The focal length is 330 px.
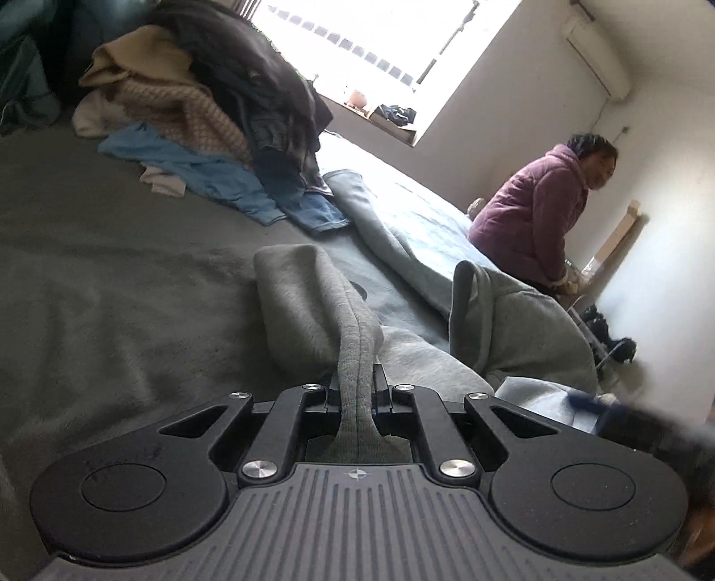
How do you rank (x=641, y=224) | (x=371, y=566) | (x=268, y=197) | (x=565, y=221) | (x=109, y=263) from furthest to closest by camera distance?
1. (x=641, y=224)
2. (x=565, y=221)
3. (x=268, y=197)
4. (x=109, y=263)
5. (x=371, y=566)

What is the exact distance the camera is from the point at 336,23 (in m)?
2.058

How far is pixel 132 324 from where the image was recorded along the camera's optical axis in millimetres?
212

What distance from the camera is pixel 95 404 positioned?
5.88 inches

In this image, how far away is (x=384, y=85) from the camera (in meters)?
2.446

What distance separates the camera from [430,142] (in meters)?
2.149

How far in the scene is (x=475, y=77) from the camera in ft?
6.163

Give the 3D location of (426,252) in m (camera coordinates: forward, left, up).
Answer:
(0.762, -0.150, 0.096)

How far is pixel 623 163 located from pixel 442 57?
67.56 inches

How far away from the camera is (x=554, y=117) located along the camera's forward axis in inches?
79.30

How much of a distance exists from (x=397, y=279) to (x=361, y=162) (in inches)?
32.71

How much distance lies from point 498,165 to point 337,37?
5.476ft

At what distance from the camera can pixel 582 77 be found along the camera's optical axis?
71.34 inches

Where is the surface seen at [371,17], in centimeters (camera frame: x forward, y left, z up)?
(205.1, -7.2, 226.6)

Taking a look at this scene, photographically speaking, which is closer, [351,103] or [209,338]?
[209,338]

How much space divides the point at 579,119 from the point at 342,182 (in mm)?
2549

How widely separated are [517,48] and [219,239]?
8.310 feet

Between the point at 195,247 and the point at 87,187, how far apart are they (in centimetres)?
17.2

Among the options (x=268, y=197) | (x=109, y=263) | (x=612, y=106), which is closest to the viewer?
(x=109, y=263)

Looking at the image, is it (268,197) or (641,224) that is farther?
(641,224)

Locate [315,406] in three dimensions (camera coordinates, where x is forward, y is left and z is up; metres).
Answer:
(0.104, 0.015, -0.037)

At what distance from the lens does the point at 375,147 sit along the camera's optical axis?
2176 millimetres
